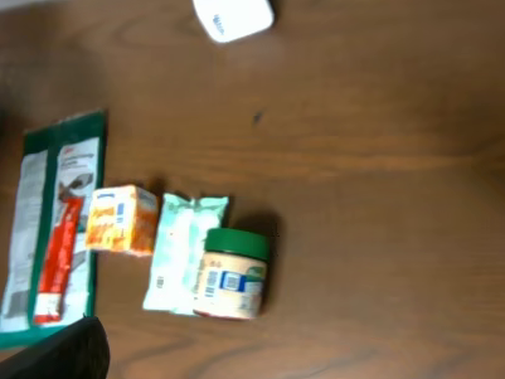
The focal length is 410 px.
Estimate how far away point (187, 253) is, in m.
0.448
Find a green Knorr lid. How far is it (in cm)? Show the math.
Location: (227, 239)
Endpoints: (207, 238), (268, 248)
Size in pixels = √((268 − 207)² + (248 − 238)²) = 62 px
Real size ≈ 6.0 cm
Distance from the camera = focal length × real size / size in pixels = 410 × 6.0 / 62 = 39.7 cm
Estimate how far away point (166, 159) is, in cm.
51.8
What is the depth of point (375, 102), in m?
0.463
